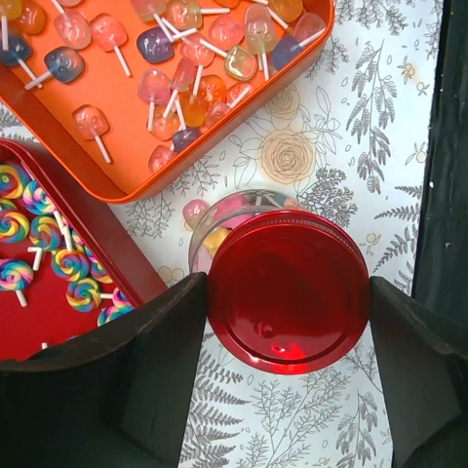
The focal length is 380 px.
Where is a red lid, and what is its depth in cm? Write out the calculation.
Location: (289, 287)
Opposite edges: (288, 211), (288, 373)
Size in pixels = 373 - 211 = 162 px
Physical size ≈ 6.4 cm
Distance from the camera = focal length * physical size / size in pixels = 380 * 6.4 / 162 = 15.0 cm
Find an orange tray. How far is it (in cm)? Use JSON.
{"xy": [124, 180], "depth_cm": 27.4}
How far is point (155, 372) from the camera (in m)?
0.09
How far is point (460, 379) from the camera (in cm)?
6.8
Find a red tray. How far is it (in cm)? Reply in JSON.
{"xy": [18, 329], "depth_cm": 28.5}
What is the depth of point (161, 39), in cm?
25.6
